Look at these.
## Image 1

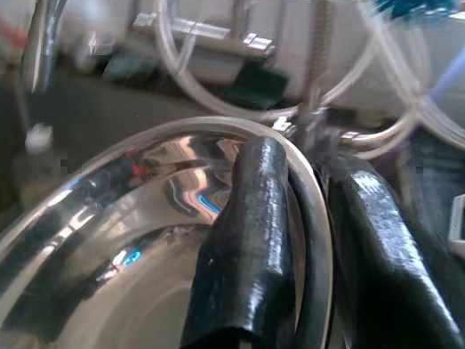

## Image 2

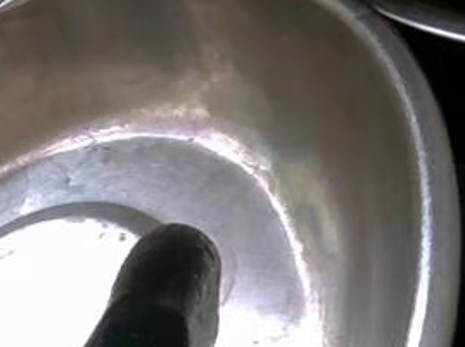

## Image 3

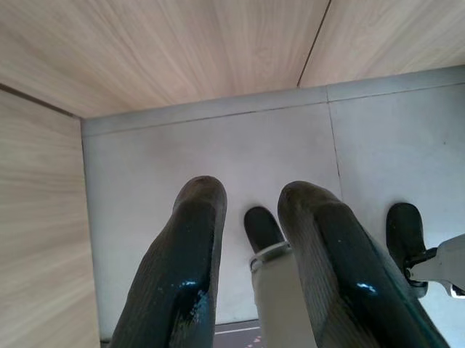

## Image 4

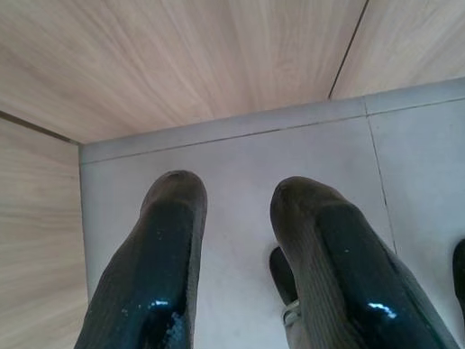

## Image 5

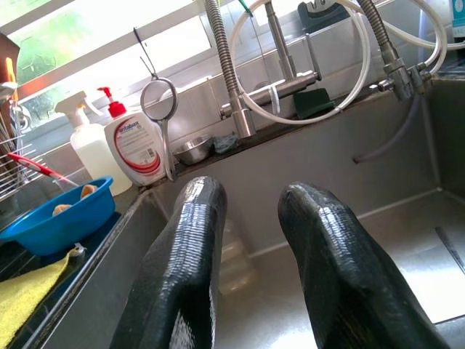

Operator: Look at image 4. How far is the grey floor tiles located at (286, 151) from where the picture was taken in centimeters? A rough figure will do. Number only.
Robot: 68
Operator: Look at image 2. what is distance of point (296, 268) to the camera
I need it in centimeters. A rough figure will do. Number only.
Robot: 13
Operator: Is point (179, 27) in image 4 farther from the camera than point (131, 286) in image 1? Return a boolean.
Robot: True
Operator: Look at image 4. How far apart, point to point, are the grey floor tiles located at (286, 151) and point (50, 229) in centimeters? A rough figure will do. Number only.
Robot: 43
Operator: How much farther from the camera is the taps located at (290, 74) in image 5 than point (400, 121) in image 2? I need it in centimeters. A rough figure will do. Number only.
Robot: 39
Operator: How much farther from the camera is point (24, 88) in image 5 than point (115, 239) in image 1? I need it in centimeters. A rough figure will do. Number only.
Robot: 38
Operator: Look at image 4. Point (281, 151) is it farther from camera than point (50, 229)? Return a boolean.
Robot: True
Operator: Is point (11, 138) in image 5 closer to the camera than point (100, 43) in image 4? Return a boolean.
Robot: False
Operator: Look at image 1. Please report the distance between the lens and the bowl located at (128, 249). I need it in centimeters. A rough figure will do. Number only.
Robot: 18
